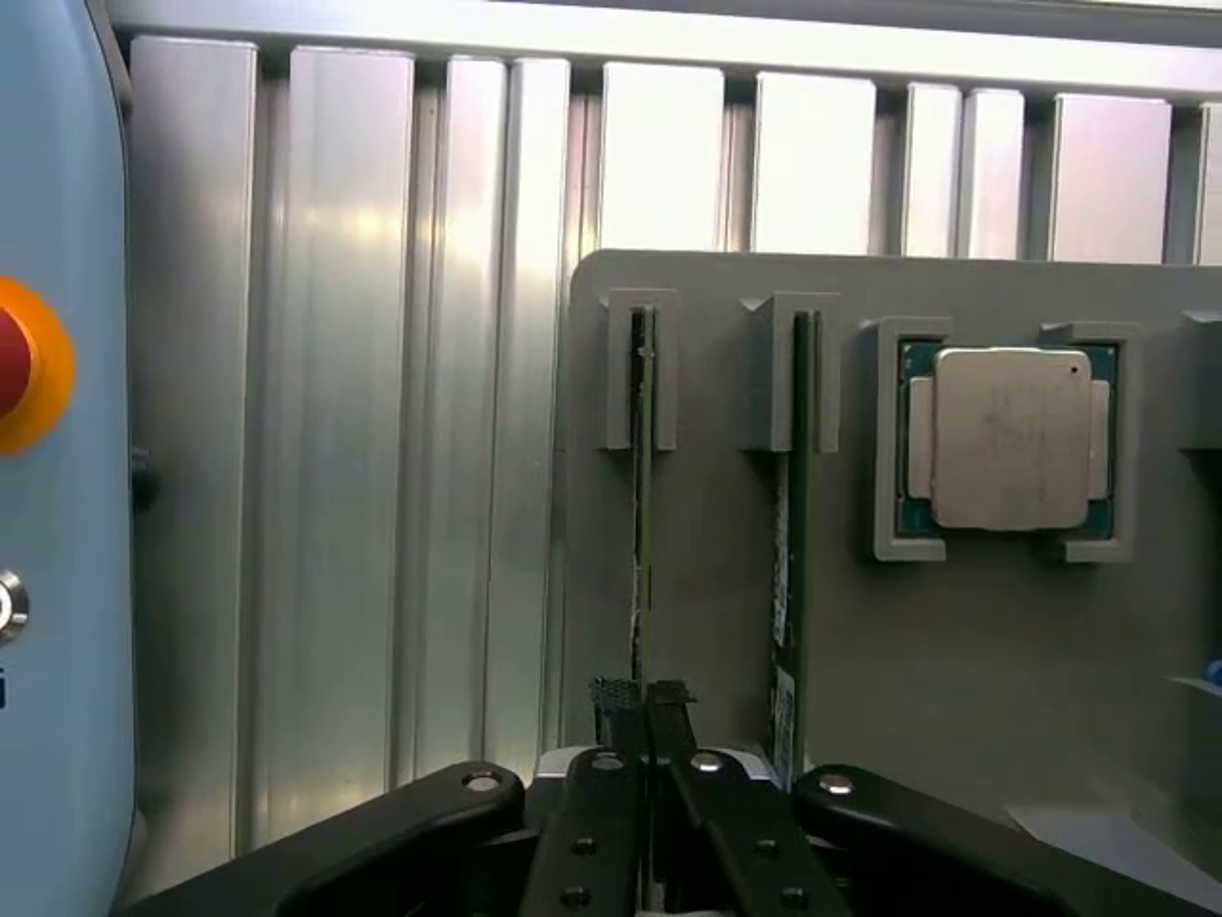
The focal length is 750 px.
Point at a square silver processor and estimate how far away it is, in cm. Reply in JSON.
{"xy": [1012, 405], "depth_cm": 17.6}
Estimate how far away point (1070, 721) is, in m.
0.194
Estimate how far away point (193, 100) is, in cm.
18.8
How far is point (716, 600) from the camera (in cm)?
18.9
